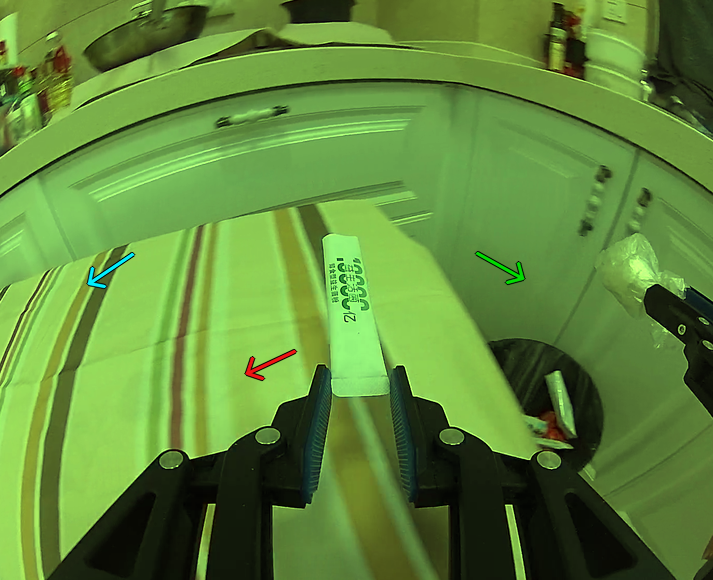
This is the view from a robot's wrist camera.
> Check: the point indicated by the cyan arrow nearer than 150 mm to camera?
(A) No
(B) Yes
(A) No
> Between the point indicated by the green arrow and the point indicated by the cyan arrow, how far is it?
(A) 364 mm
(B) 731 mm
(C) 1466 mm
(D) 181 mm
(B) 731 mm
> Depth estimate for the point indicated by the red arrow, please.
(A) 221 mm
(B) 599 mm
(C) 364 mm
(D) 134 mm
(A) 221 mm
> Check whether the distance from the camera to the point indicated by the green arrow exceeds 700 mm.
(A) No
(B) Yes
(A) No
